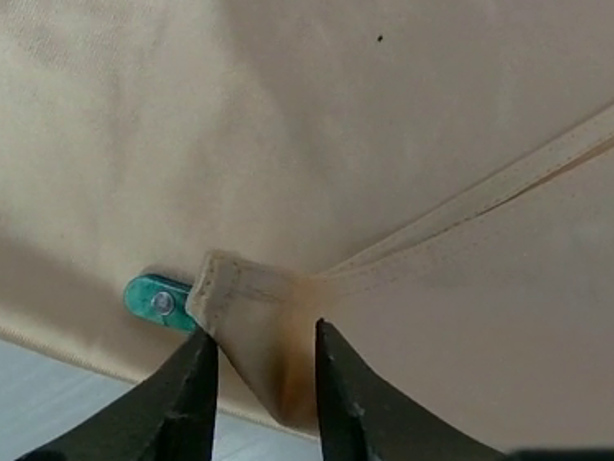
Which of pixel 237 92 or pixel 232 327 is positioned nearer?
pixel 232 327

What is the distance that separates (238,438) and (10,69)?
0.129 metres

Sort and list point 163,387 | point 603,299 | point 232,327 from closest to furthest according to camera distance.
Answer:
point 163,387, point 232,327, point 603,299

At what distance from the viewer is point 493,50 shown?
0.590 ft

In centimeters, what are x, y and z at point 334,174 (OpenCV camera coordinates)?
(0.7, -1.6, 18.2)

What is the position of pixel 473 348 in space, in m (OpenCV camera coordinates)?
(0.045, 0.032, 0.177)

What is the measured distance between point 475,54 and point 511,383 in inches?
3.55

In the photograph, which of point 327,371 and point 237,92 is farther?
point 237,92

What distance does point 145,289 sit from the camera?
18.3 cm

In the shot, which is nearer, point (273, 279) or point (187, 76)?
point (273, 279)

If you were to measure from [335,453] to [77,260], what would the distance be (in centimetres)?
11.1

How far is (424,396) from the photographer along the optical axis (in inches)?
6.97

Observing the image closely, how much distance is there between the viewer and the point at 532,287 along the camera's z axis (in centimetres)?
17.6

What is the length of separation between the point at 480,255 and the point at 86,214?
0.372ft

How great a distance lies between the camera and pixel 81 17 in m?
0.188

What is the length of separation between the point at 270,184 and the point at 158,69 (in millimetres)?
47

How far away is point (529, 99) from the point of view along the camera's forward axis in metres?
0.179

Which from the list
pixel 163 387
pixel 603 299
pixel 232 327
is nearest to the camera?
pixel 163 387

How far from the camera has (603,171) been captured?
17.6cm

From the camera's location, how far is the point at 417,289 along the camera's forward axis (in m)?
0.178

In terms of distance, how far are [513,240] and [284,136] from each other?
0.226 ft

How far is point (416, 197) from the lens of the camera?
18.0 centimetres

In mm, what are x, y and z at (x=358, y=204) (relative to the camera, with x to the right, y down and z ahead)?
(14, -7, 181)
